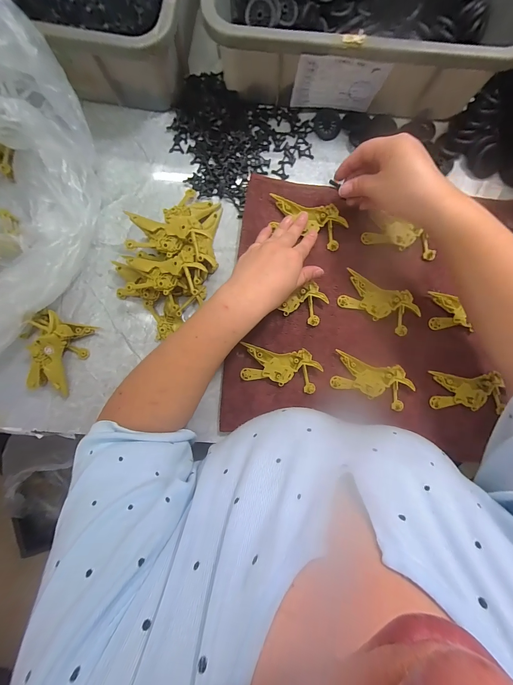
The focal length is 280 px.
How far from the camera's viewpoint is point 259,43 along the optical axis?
301mm

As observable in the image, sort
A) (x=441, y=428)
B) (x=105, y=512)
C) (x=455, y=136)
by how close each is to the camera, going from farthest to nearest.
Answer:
(x=455, y=136) → (x=441, y=428) → (x=105, y=512)

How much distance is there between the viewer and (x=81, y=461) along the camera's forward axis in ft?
0.886

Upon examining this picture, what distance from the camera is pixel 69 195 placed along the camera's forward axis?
1.159 ft

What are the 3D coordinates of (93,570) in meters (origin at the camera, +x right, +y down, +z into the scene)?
(-0.108, 0.151, 0.184)

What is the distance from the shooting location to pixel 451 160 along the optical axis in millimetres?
385

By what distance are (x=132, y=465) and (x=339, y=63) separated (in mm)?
487

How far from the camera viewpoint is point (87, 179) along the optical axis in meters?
0.355

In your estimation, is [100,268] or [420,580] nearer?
[420,580]

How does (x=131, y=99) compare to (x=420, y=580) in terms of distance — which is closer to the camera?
(x=420, y=580)

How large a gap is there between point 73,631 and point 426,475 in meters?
0.277

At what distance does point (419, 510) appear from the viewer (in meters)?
0.220

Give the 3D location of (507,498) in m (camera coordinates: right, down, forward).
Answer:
(0.218, 0.135, 0.241)

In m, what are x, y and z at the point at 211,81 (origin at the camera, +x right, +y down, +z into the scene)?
(-0.063, -0.367, 0.391)

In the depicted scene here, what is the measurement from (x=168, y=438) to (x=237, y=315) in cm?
15.3

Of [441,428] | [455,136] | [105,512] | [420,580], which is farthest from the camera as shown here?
[455,136]

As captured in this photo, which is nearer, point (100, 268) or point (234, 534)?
point (234, 534)

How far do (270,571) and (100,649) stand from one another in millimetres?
99

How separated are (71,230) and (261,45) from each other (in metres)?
0.299

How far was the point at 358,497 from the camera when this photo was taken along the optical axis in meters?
0.224

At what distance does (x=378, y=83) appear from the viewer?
339 millimetres

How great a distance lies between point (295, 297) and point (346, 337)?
0.282 ft

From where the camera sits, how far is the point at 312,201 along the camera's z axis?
377 mm
